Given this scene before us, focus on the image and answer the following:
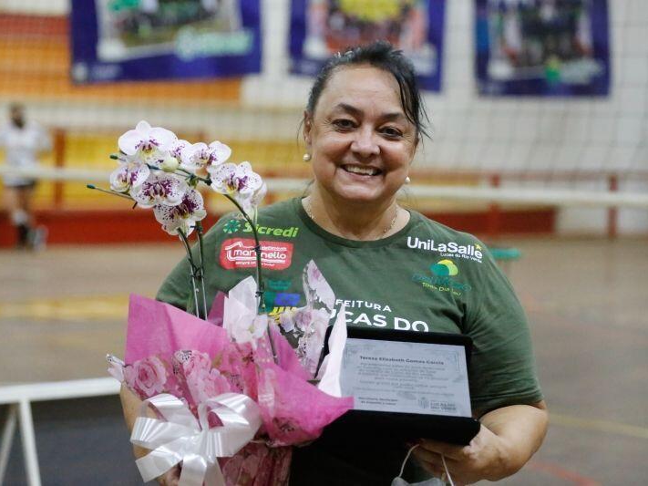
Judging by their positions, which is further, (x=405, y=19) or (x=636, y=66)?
(x=636, y=66)

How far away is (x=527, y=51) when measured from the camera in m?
7.97

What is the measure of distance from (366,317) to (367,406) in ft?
1.31

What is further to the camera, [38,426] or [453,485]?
[38,426]

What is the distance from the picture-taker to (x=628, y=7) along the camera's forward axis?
962 cm

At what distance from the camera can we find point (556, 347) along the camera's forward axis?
314 inches

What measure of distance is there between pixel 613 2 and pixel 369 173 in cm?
987

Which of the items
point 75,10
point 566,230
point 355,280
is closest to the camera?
point 355,280

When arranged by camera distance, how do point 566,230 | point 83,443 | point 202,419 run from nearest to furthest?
point 202,419, point 83,443, point 566,230

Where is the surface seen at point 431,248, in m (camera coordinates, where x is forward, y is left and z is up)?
(2.37, -0.24, -0.01)

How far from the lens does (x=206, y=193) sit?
1312cm

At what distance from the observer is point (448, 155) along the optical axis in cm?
1611

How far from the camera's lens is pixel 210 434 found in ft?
6.14

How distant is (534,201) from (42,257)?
9339 mm

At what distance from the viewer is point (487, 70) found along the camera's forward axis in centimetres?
873

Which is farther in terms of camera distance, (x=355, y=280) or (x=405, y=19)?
(x=405, y=19)

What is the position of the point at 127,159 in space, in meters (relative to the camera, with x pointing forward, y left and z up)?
(1.94, 0.36, 0.15)

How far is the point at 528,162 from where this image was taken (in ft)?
53.0

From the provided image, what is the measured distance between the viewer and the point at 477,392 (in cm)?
231

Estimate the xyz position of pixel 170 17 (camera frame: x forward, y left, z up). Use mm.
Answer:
(9554, 1382, 2032)

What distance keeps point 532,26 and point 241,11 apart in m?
2.61

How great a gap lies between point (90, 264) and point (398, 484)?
434 inches

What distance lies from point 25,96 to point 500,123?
7.15 meters
